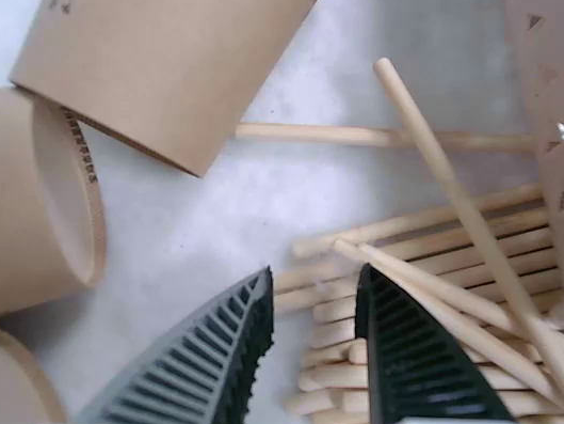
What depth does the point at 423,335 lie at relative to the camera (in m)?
0.096

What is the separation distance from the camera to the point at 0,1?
19.2cm

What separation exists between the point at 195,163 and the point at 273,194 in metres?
0.036

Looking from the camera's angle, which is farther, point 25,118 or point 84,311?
point 84,311

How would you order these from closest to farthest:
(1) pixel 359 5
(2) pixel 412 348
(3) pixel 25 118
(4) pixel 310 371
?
(2) pixel 412 348 → (3) pixel 25 118 → (4) pixel 310 371 → (1) pixel 359 5

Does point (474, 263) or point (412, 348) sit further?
point (474, 263)

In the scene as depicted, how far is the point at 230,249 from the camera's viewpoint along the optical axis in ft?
0.508

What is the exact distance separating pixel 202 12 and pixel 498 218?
4.14 inches

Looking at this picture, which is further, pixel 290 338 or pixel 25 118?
pixel 290 338

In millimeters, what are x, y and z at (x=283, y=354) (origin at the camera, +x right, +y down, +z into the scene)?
(0, 42, 145)

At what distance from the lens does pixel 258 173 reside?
0.527 feet

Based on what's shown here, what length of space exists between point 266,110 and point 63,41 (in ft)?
0.233

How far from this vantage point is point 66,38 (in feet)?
0.367

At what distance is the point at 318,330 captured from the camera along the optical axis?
14.4 cm

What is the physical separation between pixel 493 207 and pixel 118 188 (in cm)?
12.2

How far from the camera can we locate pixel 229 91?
12.4 cm

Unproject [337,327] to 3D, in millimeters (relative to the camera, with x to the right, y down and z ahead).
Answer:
(17, 34, 144)

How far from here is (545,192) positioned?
143mm

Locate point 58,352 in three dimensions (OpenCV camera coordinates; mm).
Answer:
(-68, 43, 152)

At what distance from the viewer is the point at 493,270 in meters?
0.139

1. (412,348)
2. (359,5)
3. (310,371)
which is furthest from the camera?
(359,5)

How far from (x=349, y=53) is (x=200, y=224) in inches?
3.12

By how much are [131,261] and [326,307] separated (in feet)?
0.210
